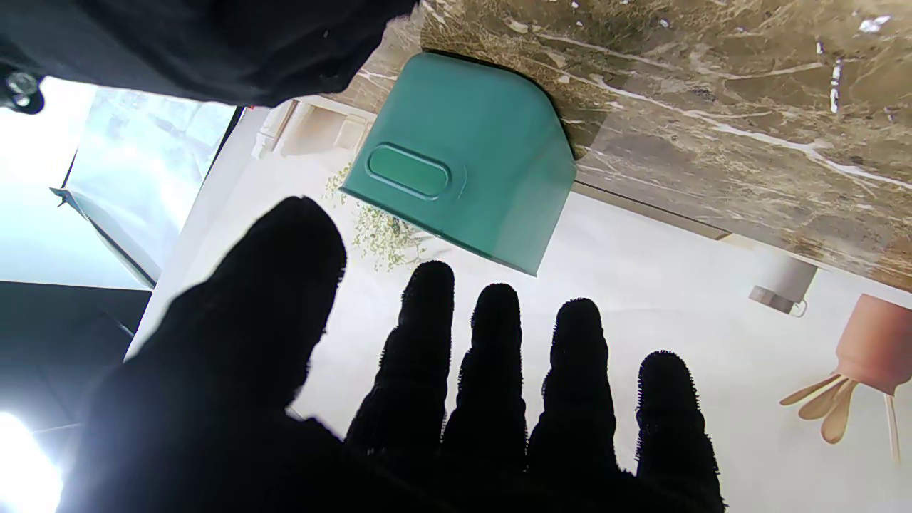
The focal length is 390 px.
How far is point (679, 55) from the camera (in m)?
0.21
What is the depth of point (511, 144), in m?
0.31
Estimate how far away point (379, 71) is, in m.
0.48
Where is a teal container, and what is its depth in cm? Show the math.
Pixel: (464, 166)
Edges: (436, 235), (511, 72)
Span in the image = sqrt((511 - 436)^2 + (235 - 72)^2) = 179 px
Actual span ≈ 14.3 cm
Distance = focal length * actual span / span in the image = 390 * 14.3 / 179 = 31.2 cm
